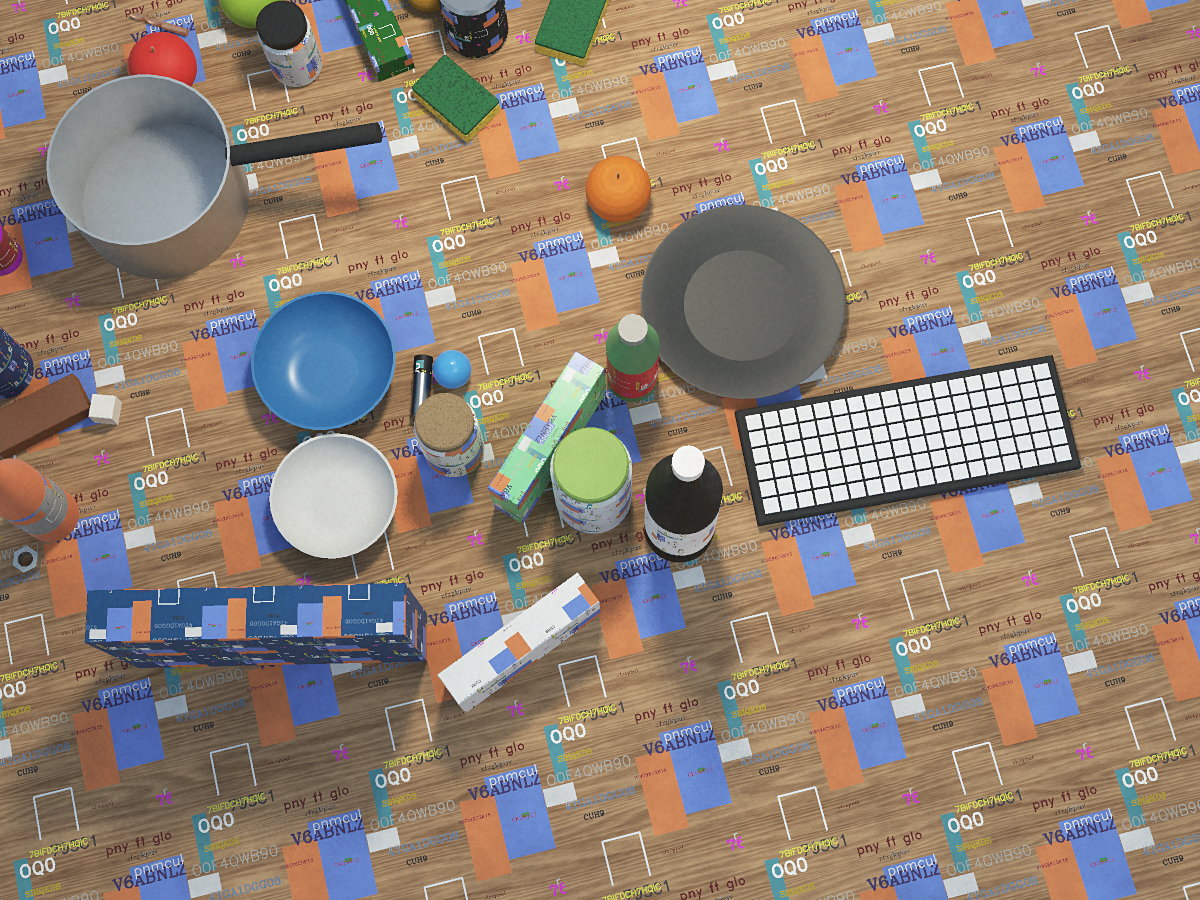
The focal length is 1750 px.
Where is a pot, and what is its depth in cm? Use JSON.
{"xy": [163, 173], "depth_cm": 201.1}
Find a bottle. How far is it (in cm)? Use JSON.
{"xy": [632, 358], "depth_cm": 180.7}
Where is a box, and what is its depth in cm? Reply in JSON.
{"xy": [258, 625], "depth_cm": 168.7}
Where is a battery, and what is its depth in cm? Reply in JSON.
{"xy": [421, 381], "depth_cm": 192.7}
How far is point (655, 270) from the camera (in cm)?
195.8
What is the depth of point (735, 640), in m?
1.871
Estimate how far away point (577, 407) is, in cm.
183.8
